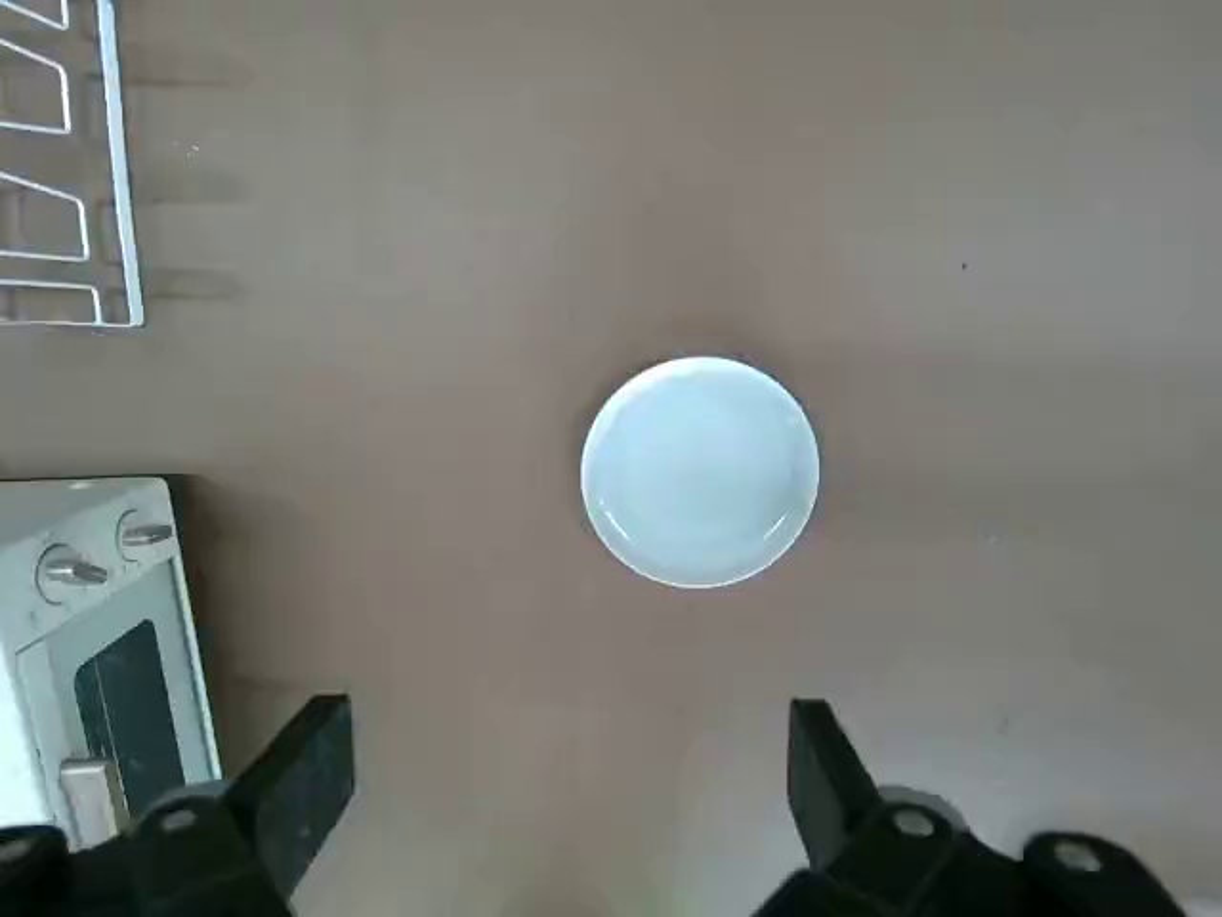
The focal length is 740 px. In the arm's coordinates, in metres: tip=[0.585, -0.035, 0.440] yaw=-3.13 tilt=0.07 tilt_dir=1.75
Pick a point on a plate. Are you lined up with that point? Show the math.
Plate: pixel (699, 470)
Where the gripper would land: (606, 424)
Offset right in the image ≈ 0.075 m
Offset up in the image ≈ -0.040 m
Image right, in the arm's axes = (cos(yaw), sin(yaw)) = (cos(-3.13), sin(-3.13)) = (-1.000, -0.012)
Image up, in the arm's axes = (-sin(yaw), cos(yaw)) = (0.012, -1.000)
Move = offset right * image right + offset up * image up = 0.075 * (-1.000, -0.012) + (-0.040) * (0.012, -1.000) = (-0.075, 0.039) m
Goal = tip + move = (0.585, -0.035) + (-0.075, 0.039) = (0.510, 0.004) m
Distance to move = sqrt((-0.075)^2 + 0.039^2) = 0.085 m
Lined up (within 0.02 m)? 0.085 >= 0.02, so no
